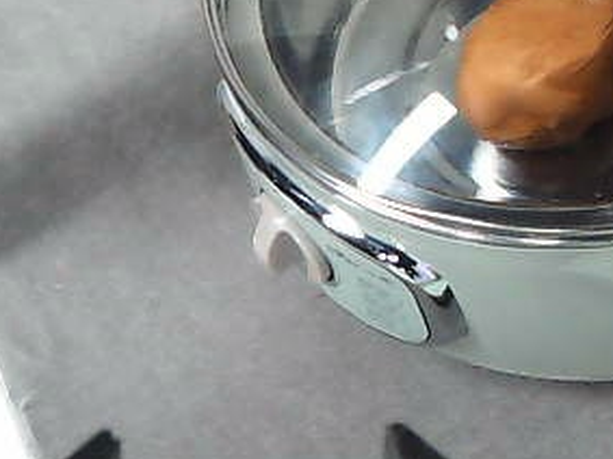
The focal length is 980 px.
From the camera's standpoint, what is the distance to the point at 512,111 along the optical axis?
0.342 m

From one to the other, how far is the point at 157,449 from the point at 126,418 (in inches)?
0.82

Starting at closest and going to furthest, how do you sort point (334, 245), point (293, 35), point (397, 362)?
point (334, 245), point (293, 35), point (397, 362)

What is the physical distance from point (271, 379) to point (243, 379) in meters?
0.013

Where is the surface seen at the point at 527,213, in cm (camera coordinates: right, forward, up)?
(6.1, 27.5, 0.5)

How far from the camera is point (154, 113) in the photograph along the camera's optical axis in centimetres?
49.5

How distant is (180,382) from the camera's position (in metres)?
0.426

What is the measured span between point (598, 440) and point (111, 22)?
328 mm

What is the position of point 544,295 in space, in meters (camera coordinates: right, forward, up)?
(0.070, 0.293, -0.019)

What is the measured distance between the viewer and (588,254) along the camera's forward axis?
269mm

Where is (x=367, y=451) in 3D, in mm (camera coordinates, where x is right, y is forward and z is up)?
(24, 393, -89)

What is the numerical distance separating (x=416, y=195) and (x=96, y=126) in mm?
261

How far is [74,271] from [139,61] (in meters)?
0.121

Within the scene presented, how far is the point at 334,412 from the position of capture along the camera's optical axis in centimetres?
40.3

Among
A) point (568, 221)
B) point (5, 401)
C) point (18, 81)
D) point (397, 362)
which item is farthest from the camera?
point (18, 81)

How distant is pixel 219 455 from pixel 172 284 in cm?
8.5

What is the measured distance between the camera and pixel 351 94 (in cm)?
41.7

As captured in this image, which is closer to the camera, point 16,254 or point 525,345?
point 525,345

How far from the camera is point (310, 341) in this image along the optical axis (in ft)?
1.375

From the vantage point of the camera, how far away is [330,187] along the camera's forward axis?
0.299 m

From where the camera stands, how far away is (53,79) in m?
0.524

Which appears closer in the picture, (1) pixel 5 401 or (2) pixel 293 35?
(2) pixel 293 35

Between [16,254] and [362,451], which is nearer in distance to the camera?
[362,451]
